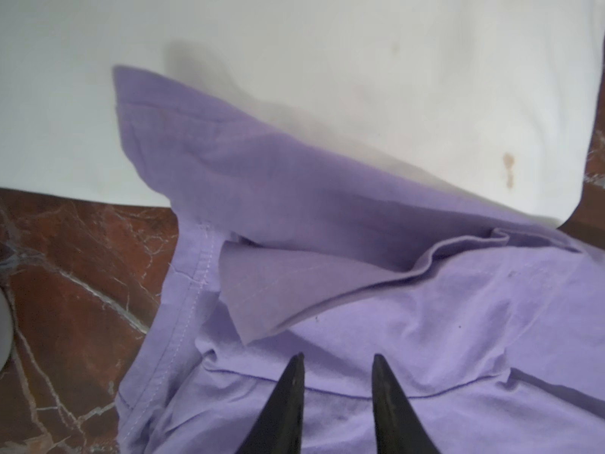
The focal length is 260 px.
Tell me whether the purple shirt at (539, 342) is left or right of the end effector. Reply in plain English.
For the purple shirt, it's right.

How far away along the pointing direction is the purple shirt from the gripper fingertips? No need to be exact. Reply in plain English.
Looks like 48 millimetres.

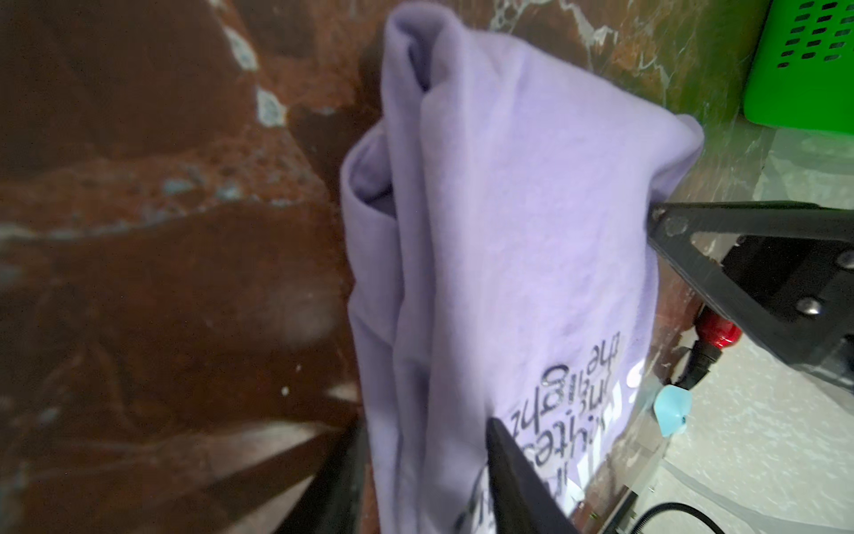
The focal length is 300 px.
Tell me whether the lavender t-shirt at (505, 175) is left or right of the end effector. Reply in plain English.
For the lavender t-shirt, it's right.

How far away along the pointing direction is the lavender t-shirt from the gripper fingertips? No need to be exact. Reply in plain English.
Looks like 15 millimetres.

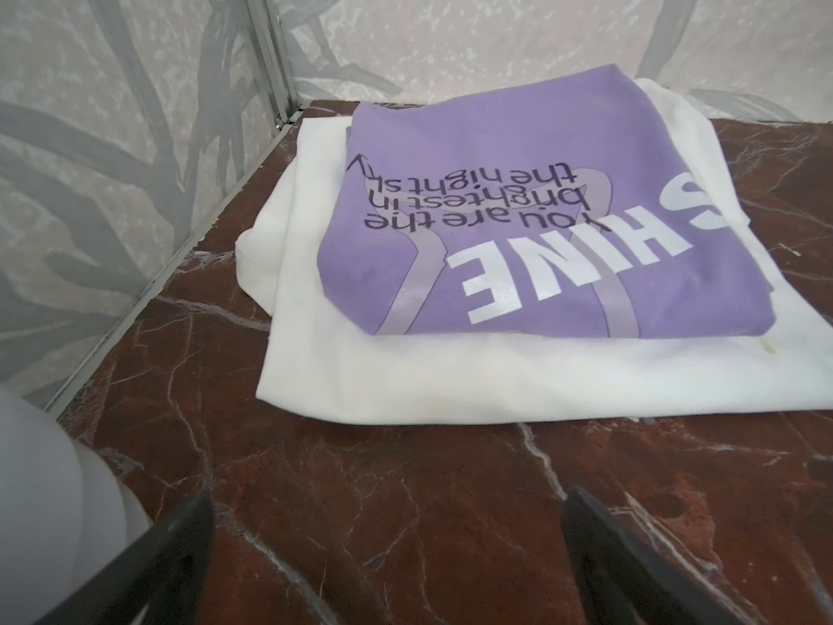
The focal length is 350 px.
Tell me whether the lavender t-shirt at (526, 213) is left or right of the end effector. Reply in plain English.
For the lavender t-shirt, it's right.

How far away along the pointing direction is the lavender t-shirt from the gripper fingertips? No need to be exact. Reply in plain English.
Looks like 122 millimetres.

